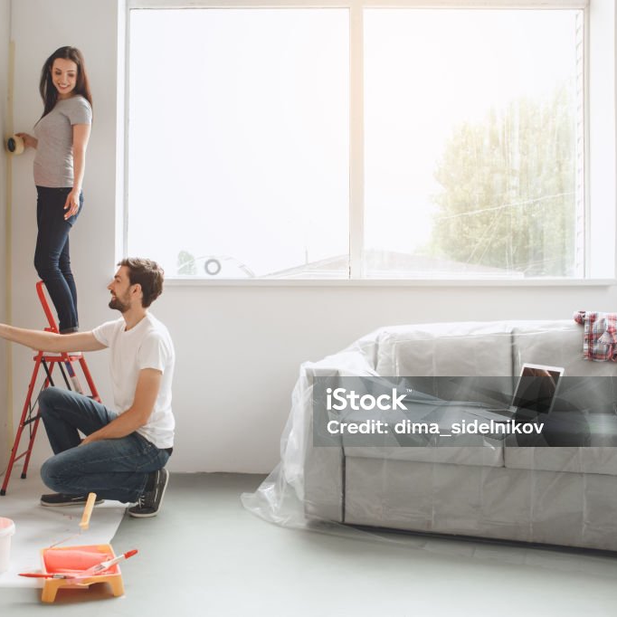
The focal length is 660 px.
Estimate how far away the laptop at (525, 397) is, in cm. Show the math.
Opposite edges: (494, 420), (564, 369)
Physical size ≈ 34.9 cm
Apparent size = √((564 − 494)² + (420 − 369)²) = 87 px
Distance from the camera = focal length × physical size ÷ apparent size = 660 × 34.9 ÷ 87 = 264.8 cm
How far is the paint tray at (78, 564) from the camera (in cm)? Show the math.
Opposite edges: (40, 582), (121, 575)
Physical size ≈ 24.2 cm
Apparent size = √((121 − 40)² + (582 − 575)²) = 81 px
Distance from the camera = focal length × physical size ÷ apparent size = 660 × 24.2 ÷ 81 = 197.2 cm
